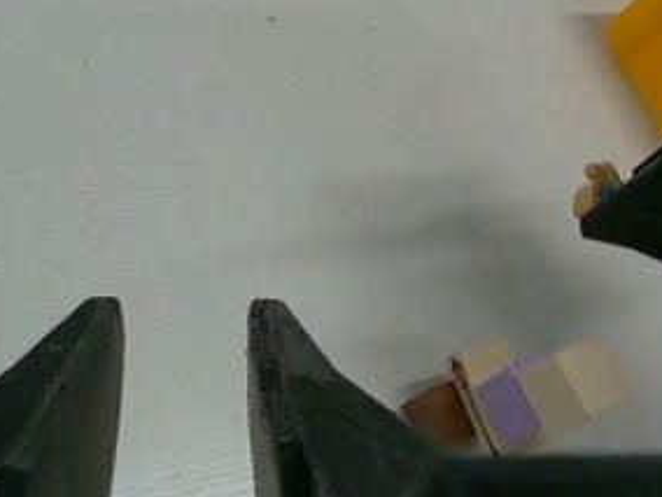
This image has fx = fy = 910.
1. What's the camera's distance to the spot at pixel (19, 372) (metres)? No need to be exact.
Approximately 0.11 metres.
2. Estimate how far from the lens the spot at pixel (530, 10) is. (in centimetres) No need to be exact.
Approximately 66 centimetres.
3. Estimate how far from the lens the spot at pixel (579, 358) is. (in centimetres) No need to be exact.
Approximately 40 centimetres.
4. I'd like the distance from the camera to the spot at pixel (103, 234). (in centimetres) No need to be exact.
Approximately 45 centimetres.
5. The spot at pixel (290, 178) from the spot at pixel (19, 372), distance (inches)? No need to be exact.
Approximately 16 inches.
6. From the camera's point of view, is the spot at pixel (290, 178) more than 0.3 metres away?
Yes.
